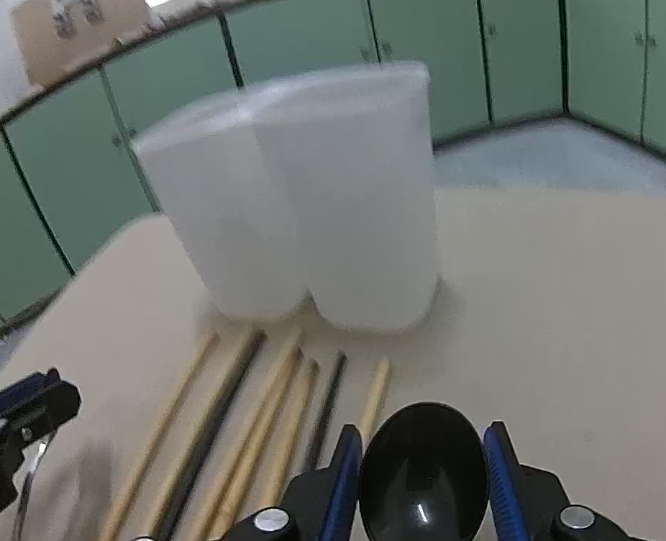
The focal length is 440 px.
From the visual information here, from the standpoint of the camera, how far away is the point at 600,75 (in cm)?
143.4

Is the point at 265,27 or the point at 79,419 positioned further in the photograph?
the point at 265,27

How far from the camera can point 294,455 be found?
0.598 feet

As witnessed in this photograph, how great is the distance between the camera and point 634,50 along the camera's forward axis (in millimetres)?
1195

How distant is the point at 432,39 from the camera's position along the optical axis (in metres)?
1.433

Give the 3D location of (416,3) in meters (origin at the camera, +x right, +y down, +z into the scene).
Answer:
(0.244, -0.957, 1.346)

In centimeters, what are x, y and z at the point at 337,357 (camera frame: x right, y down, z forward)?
(0.2, 4.4, 22.3)

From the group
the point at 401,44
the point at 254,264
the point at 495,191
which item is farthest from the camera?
the point at 401,44

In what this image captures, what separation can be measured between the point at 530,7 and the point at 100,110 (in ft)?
5.374

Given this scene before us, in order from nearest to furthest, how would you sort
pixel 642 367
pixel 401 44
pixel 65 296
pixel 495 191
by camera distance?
pixel 642 367 → pixel 495 191 → pixel 65 296 → pixel 401 44

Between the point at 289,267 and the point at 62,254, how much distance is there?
5.271 feet

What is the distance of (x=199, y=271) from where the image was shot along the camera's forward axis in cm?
24.9

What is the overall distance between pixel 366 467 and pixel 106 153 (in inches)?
61.27

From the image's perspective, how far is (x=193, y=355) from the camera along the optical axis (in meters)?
0.258

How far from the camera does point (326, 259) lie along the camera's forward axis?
203 millimetres

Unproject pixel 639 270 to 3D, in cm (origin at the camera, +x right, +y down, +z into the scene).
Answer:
(17.6, -0.4, 21.3)

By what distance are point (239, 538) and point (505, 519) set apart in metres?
0.052

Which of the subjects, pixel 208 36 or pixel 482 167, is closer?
pixel 208 36

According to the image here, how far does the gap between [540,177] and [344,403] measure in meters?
1.390

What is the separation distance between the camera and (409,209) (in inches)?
7.27

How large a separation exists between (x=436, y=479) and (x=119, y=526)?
0.552ft

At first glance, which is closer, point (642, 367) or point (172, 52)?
point (642, 367)

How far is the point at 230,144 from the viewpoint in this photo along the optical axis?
18.1 centimetres
